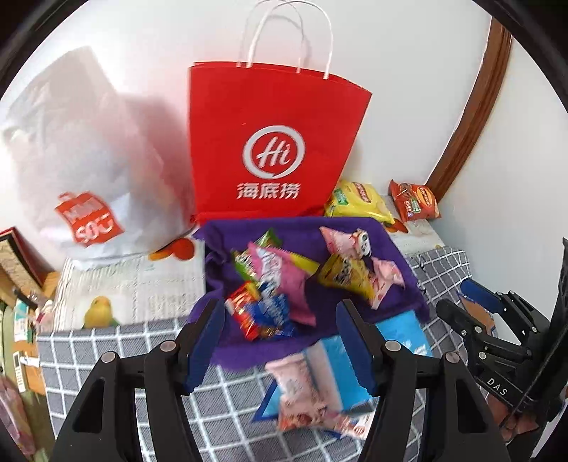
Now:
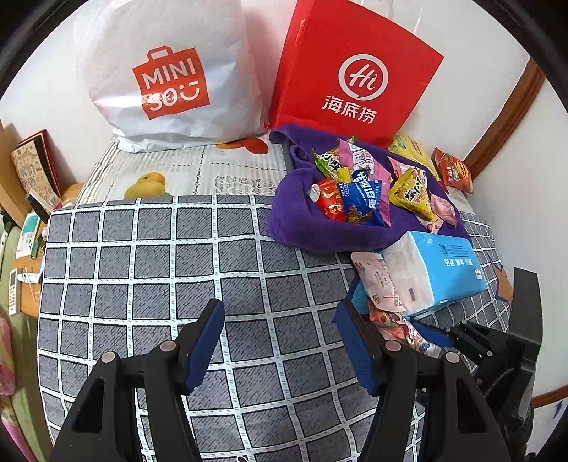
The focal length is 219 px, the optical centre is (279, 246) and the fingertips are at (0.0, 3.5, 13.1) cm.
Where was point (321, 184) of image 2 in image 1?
[233, 300]
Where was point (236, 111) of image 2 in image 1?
[153, 227]
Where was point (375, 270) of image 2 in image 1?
[289, 377]
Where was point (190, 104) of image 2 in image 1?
[110, 234]
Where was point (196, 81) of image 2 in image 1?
[106, 214]
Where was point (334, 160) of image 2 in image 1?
[251, 263]
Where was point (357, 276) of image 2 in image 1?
[274, 381]
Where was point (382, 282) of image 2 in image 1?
[294, 388]
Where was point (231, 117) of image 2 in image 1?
[151, 233]
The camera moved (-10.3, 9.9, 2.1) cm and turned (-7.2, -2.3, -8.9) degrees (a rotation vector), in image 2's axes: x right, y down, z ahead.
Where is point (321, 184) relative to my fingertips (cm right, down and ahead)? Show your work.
Same point in image 1: (233, 300)
Lens distortion: small
Corrected for the turn = (233, 300) rotated by (7.2, 2.3, 8.9) degrees = (237, 265)
Disparity in x = 237 - 321 = -84 px
Pixels from centre = 237 - 279 = -42 px
Depth = (focal length * move right - pixels from centre * move ahead) / disparity = (219 * (-10.3) - (-42) * 2.1) / (-84) = (-2255.7 - (-88.2)) / (-84) = -2167.5 / (-84) = 25.8 cm
Right of the camera ≈ 5.1 cm
Down from the camera ≈ -7.6 cm
Offset = (right, down, depth) - fingertips = (5.1, -7.6, 25.8) - (0.0, 3.5, 13.1) = (5.1, -11.1, 12.7) cm
Would closing now pinch that exact spot? no
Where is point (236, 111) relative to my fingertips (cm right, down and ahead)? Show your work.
Same point in image 1: (153, 227)
Lens distortion: too large to triangulate
Estimated depth ≈ 25.8 cm
Right of the camera ≈ -6.0 cm
Down from the camera ≈ -18.8 cm
Offset = (right, down, depth) - fingertips = (-6.0, -18.8, 25.8) - (0.0, 3.5, 13.1) = (-6.0, -22.3, 12.7) cm
Would closing now pinch that exact spot? no
